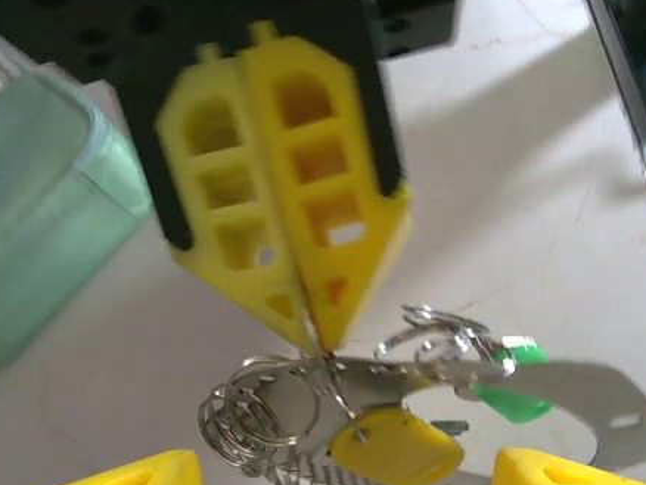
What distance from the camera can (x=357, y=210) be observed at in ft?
0.379

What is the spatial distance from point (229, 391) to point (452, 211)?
0.288 metres

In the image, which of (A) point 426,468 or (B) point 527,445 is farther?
(B) point 527,445

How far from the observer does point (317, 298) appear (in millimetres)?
117

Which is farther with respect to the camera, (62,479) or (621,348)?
(62,479)

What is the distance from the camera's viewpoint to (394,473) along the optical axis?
0.146 m

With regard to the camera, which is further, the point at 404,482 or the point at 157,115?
the point at 404,482

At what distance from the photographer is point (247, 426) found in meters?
0.141

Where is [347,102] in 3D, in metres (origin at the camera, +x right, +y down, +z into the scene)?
(0.005, -0.026, 0.108)

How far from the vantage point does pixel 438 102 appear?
461 millimetres

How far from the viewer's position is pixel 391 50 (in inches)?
6.29

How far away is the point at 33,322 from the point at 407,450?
463 millimetres

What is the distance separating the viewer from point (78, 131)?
1.653 feet

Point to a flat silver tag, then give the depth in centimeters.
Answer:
(595,406), 14.7 centimeters

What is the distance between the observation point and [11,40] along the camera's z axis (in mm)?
119

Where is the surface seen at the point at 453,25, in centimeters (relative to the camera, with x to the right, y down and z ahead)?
(3.5, -5.7, 15.5)

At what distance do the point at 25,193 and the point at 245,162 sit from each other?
1.457ft

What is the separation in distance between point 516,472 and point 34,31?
0.394 feet

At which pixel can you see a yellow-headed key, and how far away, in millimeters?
[403,450], 141 millimeters

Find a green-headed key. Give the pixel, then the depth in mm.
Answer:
(519,406), 148 mm
